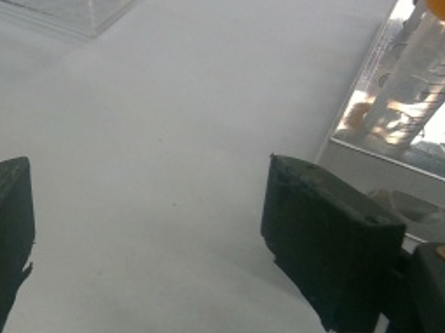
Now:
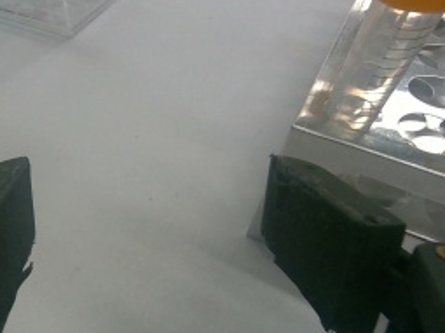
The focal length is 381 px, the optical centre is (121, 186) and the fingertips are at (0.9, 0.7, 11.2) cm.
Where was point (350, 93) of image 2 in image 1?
[390, 106]
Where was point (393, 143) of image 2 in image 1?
[435, 160]
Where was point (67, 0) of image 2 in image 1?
[92, 0]
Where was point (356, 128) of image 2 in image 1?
[393, 142]
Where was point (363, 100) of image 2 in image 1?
[403, 114]
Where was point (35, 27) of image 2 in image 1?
[58, 25]
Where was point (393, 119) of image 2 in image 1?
[435, 135]
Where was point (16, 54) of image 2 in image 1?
[39, 53]
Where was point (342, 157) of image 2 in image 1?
[378, 172]
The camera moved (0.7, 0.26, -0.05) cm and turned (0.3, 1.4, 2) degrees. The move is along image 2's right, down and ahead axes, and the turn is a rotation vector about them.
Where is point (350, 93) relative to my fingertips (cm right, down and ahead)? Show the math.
Match in image 1: (390, 106)
Lens distortion: small
Corrected for the turn = (390, 106) rotated by (-0.3, -1.4, -2) degrees = (373, 100)
Disparity in x = 373 − 350 = 23 px
Pixels from centre = 373 − 121 = 252 px
Depth = (focal length × move right − pixels from centre × move ahead) / disparity = (381 × 0.7 − 252 × (-0.05)) / 23 = (266.7 − (-12.6)) / 23 = 279.3 / 23 = 12.1 cm
Right of the camera = (x − centre x) × depth / focal length = (350 − 121) × 12.1 / 381 = 7.3 cm
Down from the camera = (y − centre y) × depth / focal length = (93 − 186) × 12.1 / 381 = -3.0 cm
Offset = (right, down, depth) − fingertips = (7.3, -3.0, 12.1) − (0.9, 0.7, 11.2) = (6.4, -3.7, 0.9) cm
Between the fingers? no
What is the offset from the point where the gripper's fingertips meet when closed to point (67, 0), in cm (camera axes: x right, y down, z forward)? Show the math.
Match in image 1: (92, 0)
Lens distortion: small
Corrected for the turn = (92, 0) rotated by (-0.3, -1.4, -2) degrees = (76, 3)
Disparity in x = 76 − 67 = 9 px, too small to triangulate
Depth ≈ 28.3 cm
Right of the camera = (x − centre x) × depth / focal length = (67 − 121) × 28.3 / 381 = -4.0 cm
Down from the camera = (y − centre y) × depth / focal length = (0 − 186) × 28.3 / 381 = -13.8 cm
Offset = (right, down, depth) − fingertips = (-4.0, -13.8, 28.3) − (0.9, 0.7, 11.2) = (-4.9, -14.5, 17.1) cm
Between the fingers? no
